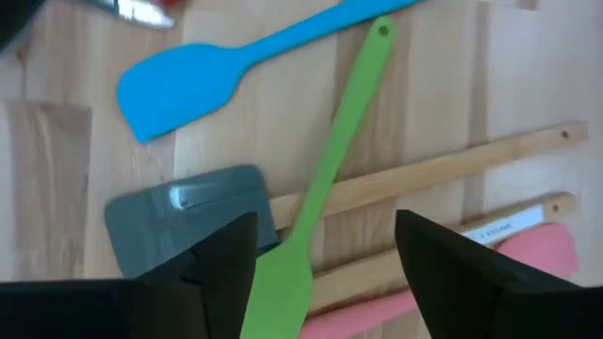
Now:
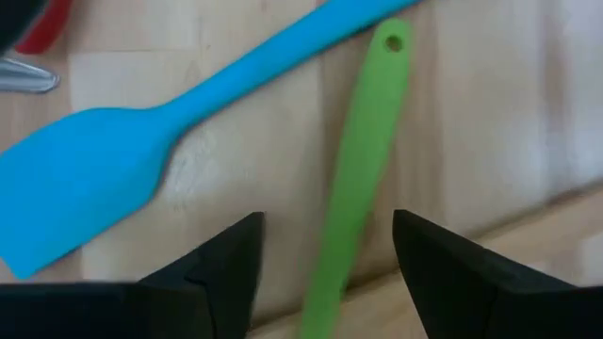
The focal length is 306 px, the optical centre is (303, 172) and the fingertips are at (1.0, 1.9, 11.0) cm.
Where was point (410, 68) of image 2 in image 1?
[392, 49]
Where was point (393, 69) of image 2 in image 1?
[381, 46]
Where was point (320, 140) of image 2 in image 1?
[332, 89]
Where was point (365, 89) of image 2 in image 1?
[363, 57]
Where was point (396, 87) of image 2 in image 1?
[382, 58]
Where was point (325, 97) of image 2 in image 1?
[338, 60]
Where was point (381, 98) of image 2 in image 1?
[372, 63]
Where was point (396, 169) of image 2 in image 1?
[376, 112]
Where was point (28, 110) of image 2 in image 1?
[154, 42]
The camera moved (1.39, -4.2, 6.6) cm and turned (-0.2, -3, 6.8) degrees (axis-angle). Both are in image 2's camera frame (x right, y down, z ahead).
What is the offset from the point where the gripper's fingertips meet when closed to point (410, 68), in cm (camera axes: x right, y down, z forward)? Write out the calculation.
Same point in image 1: (392, 49)
Lens distortion: small
Corrected for the turn = (392, 49) rotated by (0.2, 3, -6.8) degrees = (394, 35)
Parallax in y = 35 - 68 = -33 px
Pixels from centre = 35 - 172 = -137 px
Depth = (focal length · move down - pixels from centre · move ahead) / parallax = (306 · (-4.2) - (-137) · 6.6) / (-33) = (-1285.2 - (-904.2)) / (-33) = -381 / (-33) = 11.5 cm
Right of the camera = (x - centre x) · depth / focal length = (410 - 303) · 11.5 / 306 = 4.0 cm
Down from the camera = (y - centre y) · depth / focal length = (68 - 172) · 11.5 / 306 = -3.9 cm
Offset = (right, down, depth) - fingertips = (4.0, -3.9, 11.5) - (1.0, 1.9, 11.0) = (3.0, -5.8, 0.5) cm
Would closing now pinch that exact spot? no
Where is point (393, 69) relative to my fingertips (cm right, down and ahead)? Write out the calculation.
Same point in image 1: (381, 46)
Lens distortion: small
Corrected for the turn = (381, 46) rotated by (0.2, 3, -6.8) degrees = (383, 34)
Parallax in y = 34 - 69 = -35 px
Pixels from centre = 34 - 172 = -138 px
Depth = (focal length · move down - pixels from centre · move ahead) / parallax = (306 · (-4.2) - (-138) · 6.6) / (-35) = (-1285.2 - (-910.8)) / (-35) = -374.4 / (-35) = 10.7 cm
Right of the camera = (x - centre x) · depth / focal length = (393 - 303) · 10.7 / 306 = 3.1 cm
Down from the camera = (y - centre y) · depth / focal length = (69 - 172) · 10.7 / 306 = -3.6 cm
Offset = (right, down, depth) - fingertips = (3.1, -3.6, 10.7) - (1.0, 1.9, 11.0) = (2.1, -5.5, -0.3) cm
Would closing now pinch that exact spot? no
